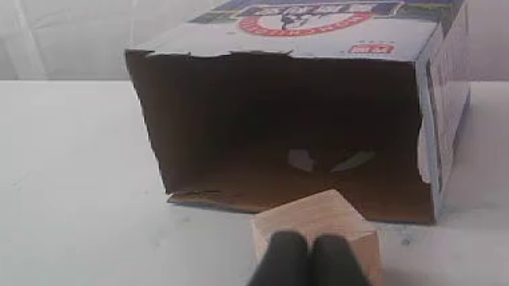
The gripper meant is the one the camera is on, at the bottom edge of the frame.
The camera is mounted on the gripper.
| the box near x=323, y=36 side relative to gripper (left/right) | right |
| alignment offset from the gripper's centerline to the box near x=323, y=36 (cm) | 1.6 to the right, 5.1 down |
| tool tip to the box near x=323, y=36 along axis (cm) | 38.6 |
